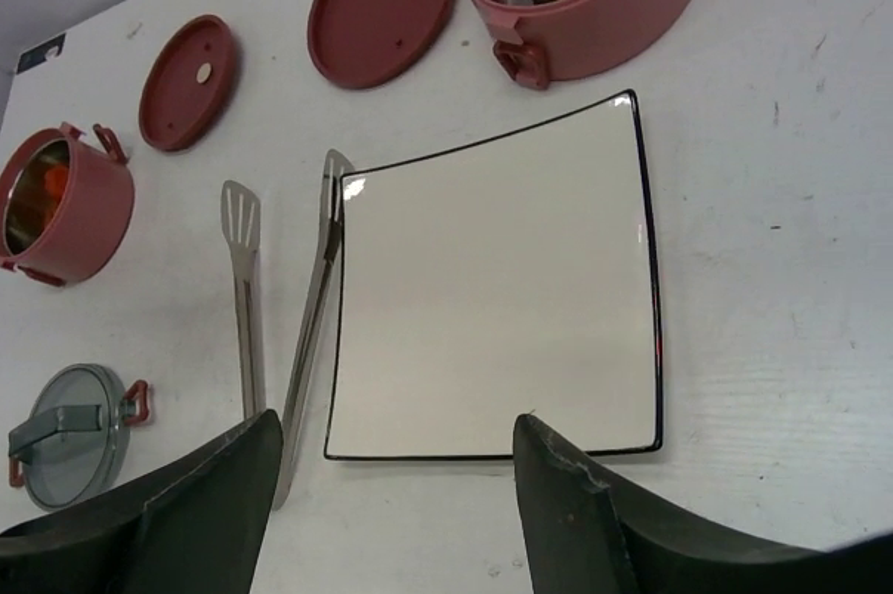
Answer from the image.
Along the gripper's pointing direction, the plate @ column 500, row 291 lies ahead of the fingertips by 18.7 centimetres.
For the fingers to line up with the plate @ column 500, row 291, the hand should shift 5.6 centimetres right.
Distance from the claw tips to the lid @ column 365, row 43 is estimated at 44.5 centimetres.
